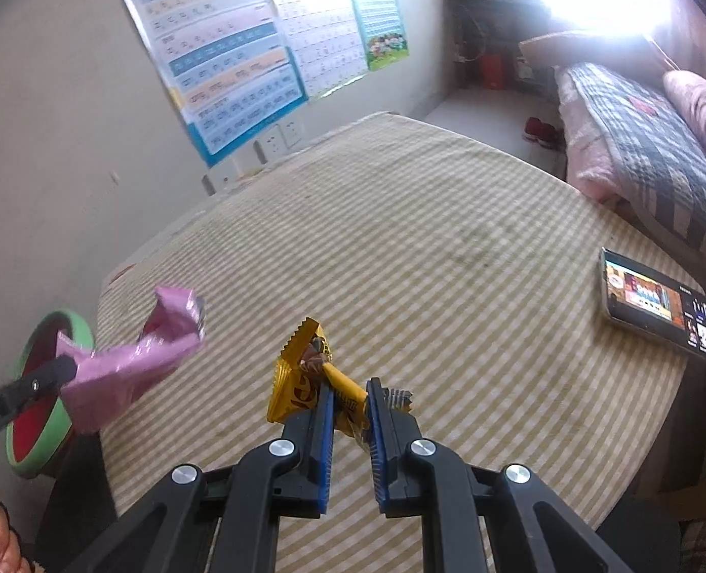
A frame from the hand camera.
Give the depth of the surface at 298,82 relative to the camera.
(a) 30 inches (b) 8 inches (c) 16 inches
(a)
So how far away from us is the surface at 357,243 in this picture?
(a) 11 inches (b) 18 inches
(a)
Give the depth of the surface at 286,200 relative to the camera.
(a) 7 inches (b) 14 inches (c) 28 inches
(b)
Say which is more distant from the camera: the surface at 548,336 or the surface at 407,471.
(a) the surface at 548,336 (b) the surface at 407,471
(a)
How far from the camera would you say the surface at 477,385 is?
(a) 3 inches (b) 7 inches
(b)
